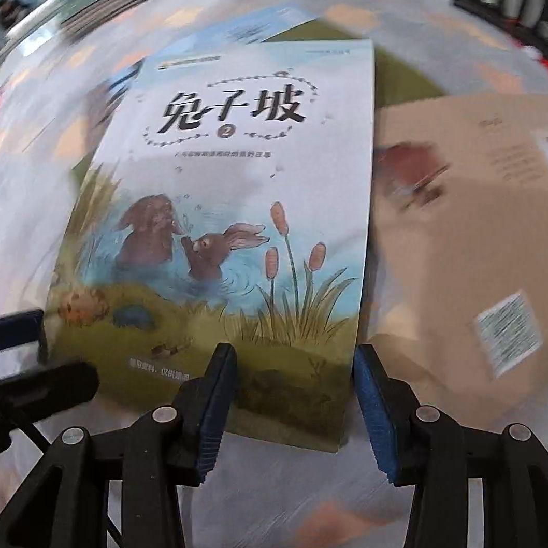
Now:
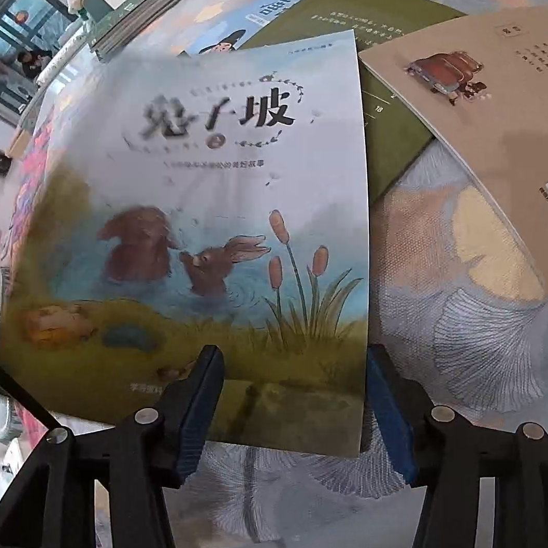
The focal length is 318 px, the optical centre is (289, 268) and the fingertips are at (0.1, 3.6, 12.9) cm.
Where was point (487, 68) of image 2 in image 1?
[454, 168]
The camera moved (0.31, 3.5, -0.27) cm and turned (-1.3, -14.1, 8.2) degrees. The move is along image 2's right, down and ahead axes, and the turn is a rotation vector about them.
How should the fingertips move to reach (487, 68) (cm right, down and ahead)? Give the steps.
In image 1: (454, 168)
Lens distortion: too large to triangulate
Depth ≈ 11.0 cm
Right of the camera ≈ 9.7 cm
Down from the camera ≈ -9.8 cm
From the fingertips = (right, down, depth) − fingertips = (9.7, -9.8, 11.0) − (0.1, 3.6, 12.9) = (9.6, -13.4, -1.9) cm
Between the fingers? no
